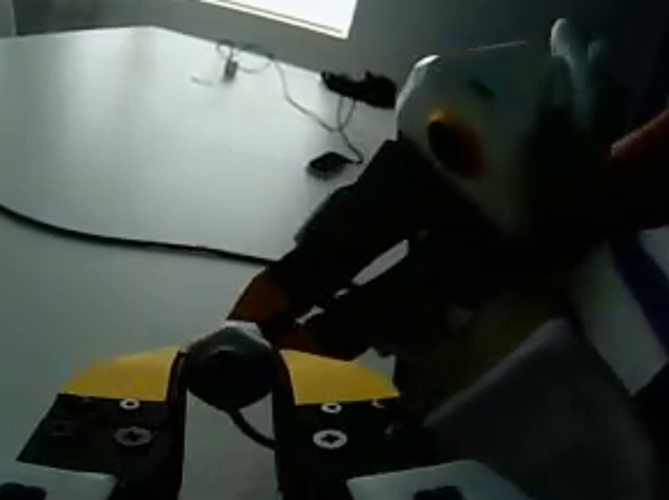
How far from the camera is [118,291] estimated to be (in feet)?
1.45

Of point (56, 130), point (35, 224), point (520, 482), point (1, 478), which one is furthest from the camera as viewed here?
point (56, 130)

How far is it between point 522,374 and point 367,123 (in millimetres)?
1135

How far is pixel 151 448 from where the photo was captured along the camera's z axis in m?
0.07

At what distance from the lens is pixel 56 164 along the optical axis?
0.60 m

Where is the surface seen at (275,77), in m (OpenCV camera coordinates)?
(-0.194, -0.590, 1.587)

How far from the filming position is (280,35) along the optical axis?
222.3cm

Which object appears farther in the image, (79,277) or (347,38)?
(347,38)

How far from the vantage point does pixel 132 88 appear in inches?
40.13

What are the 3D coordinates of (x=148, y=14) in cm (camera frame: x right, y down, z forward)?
(-100.8, -128.8, 232.2)

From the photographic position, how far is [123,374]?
3.76 inches

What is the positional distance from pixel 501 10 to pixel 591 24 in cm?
45.2

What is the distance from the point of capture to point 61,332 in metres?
0.37

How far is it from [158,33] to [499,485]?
2.09 metres

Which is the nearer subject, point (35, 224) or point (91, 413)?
point (91, 413)

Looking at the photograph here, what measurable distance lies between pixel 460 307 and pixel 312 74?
1.76 meters

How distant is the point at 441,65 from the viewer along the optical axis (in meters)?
0.17
